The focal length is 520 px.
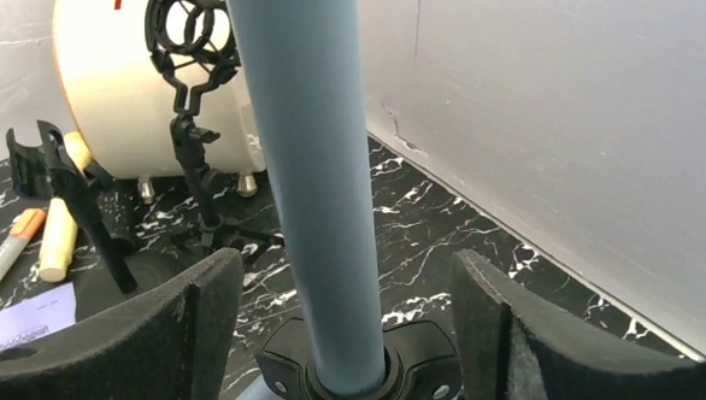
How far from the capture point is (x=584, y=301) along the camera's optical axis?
19.49 inches

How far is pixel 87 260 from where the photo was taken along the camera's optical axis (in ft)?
1.922

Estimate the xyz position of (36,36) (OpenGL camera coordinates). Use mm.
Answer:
(-430, 222, -718)

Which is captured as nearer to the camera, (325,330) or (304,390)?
(325,330)

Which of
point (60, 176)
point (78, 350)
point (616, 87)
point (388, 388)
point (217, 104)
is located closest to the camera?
point (78, 350)

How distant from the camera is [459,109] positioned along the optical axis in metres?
0.588

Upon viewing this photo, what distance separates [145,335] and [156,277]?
47.7 centimetres

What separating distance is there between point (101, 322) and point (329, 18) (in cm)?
6.5

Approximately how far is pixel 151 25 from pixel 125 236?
0.247m

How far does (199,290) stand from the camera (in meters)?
0.113

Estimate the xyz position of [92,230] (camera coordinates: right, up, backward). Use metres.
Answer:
(-0.227, -0.027, -0.461)

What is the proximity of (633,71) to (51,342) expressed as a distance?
44.2 centimetres

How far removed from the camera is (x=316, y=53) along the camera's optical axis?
0.081 metres

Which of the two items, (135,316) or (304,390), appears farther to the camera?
(304,390)

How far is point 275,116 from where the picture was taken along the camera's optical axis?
0.288 feet

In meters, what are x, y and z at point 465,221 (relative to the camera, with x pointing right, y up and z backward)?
(0.128, -0.024, -0.588)

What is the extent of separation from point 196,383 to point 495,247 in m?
0.482

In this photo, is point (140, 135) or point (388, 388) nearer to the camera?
point (388, 388)

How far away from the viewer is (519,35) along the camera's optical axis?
1.587ft

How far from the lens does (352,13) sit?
82 mm

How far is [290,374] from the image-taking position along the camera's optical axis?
152 millimetres

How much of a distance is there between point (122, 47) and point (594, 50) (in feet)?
1.392

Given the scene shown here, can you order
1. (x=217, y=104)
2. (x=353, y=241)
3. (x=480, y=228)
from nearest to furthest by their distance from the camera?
1. (x=353, y=241)
2. (x=217, y=104)
3. (x=480, y=228)
